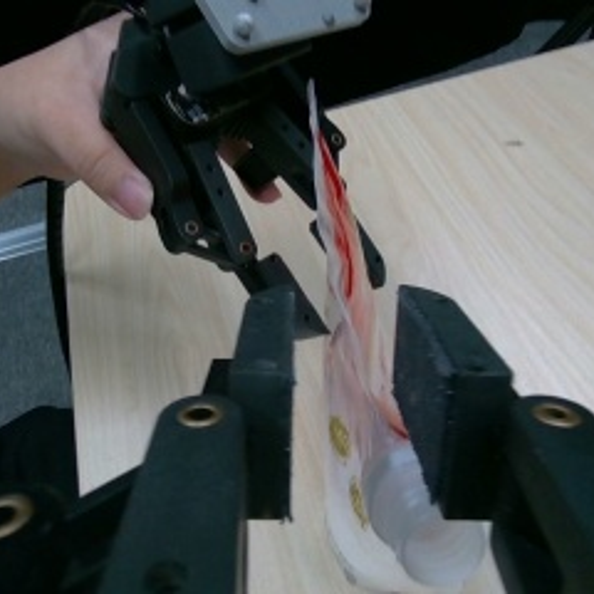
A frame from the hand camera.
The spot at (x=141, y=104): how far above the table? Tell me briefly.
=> Its height is 19.2 centimeters.
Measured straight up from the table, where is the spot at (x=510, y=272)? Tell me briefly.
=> Its height is 0.0 centimeters.
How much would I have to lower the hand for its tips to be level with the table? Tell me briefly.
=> The tips are 20.3 centimeters up.
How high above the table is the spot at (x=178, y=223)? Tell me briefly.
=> Its height is 15.9 centimeters.
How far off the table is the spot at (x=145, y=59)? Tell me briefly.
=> Its height is 20.3 centimeters.
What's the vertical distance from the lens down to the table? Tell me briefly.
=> The camera is at 29.8 centimeters.
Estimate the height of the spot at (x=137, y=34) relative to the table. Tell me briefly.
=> It's 21.0 centimeters up.
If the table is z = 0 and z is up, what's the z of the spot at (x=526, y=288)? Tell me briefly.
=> It's 0.0 centimeters up.
